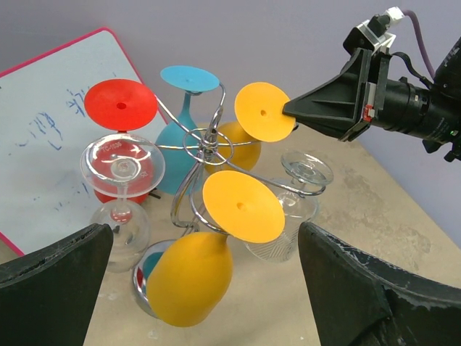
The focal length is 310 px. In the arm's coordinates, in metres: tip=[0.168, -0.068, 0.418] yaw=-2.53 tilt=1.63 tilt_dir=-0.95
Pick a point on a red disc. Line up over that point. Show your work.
Red disc: pixel (119, 99)
Spot straight below the gripper: below the image
Offset right in the image ≈ -0.086 m
Offset up in the image ≈ 0.207 m
Image right, in the arm's axes = (cos(yaw), sin(yaw)) = (cos(-2.53), sin(-2.53)) = (-0.819, -0.574)
Image up, in the arm's axes = (-sin(yaw), cos(yaw)) = (0.574, -0.819)
Move = offset right · image right + offset up · image up = -0.086 · (-0.819, -0.574) + 0.207 · (0.574, -0.819) = (0.189, -0.120) m
Goal = tip + move = (0.168, -0.068) + (0.189, -0.120) = (0.357, -0.188) m
Distance to move = √(0.189² + (-0.120)²) = 0.224 m
Lined up to begin with (within 0.02 m)? 0.224 ≥ 0.02, so no
